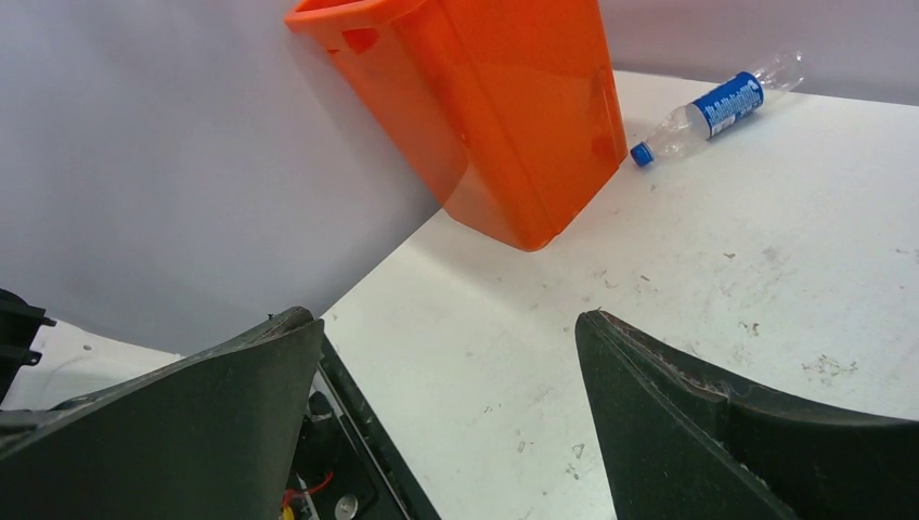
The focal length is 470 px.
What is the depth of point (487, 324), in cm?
61.6
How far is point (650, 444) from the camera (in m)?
0.095
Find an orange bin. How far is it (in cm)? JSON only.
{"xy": [480, 75], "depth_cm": 48.1}
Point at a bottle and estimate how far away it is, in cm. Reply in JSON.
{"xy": [700, 119], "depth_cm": 61.7}
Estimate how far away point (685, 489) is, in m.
0.081
